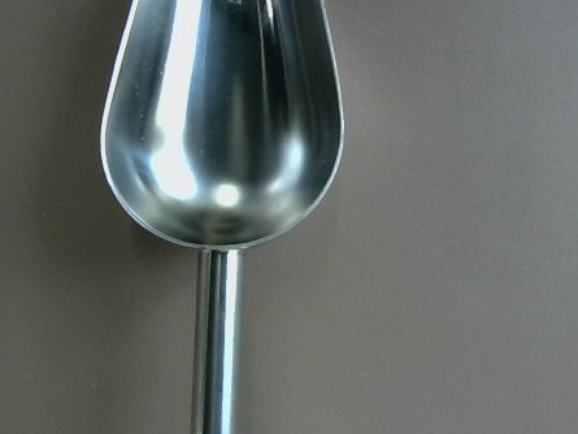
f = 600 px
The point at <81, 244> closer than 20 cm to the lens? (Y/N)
N
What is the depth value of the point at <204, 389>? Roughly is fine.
around 26 cm
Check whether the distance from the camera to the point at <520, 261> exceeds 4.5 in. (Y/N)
Y
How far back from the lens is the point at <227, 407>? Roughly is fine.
around 26 cm
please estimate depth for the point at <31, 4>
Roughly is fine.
around 28 cm
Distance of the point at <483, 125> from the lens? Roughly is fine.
around 27 cm
